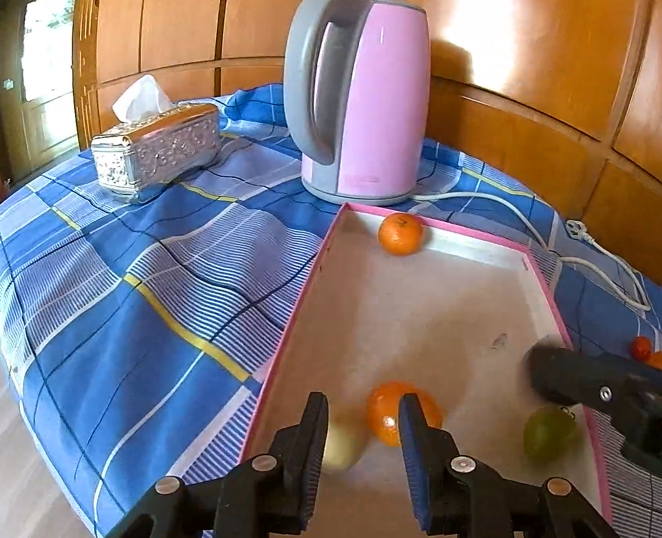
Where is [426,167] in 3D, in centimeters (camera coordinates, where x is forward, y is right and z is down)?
(48.0, 14.6, -16.4)

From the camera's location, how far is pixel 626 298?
0.846 ft

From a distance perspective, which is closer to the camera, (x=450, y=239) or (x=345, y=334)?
(x=345, y=334)

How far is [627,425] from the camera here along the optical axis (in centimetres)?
6.1

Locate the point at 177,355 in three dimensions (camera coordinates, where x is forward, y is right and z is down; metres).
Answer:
(0.180, -0.097, 0.050)

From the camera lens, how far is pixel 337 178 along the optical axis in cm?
33.4

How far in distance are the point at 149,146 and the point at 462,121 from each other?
1.445 ft

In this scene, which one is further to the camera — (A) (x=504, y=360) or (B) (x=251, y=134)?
(B) (x=251, y=134)

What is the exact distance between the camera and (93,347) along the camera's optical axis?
0.18 meters

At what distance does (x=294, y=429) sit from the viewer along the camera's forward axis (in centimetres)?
8.9

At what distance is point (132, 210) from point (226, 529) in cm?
39.4

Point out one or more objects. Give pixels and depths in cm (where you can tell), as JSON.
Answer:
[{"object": "orange mandarin", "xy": [390, 413]}, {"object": "embossed silver tissue box", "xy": [154, 153], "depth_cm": 34.3}, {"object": "pale yellowish fruit", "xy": [343, 442], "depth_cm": 14.5}, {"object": "grey handle", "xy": [301, 82], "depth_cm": 23.7}, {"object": "blue checked cloth", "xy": [117, 313], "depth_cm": 20.2}]

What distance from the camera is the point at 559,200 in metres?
0.41

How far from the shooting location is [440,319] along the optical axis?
222 millimetres

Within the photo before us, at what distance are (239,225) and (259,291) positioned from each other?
0.339 feet

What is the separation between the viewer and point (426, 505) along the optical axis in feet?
0.19

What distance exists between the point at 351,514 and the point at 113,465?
0.13 m

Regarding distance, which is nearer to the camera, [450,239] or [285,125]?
[450,239]
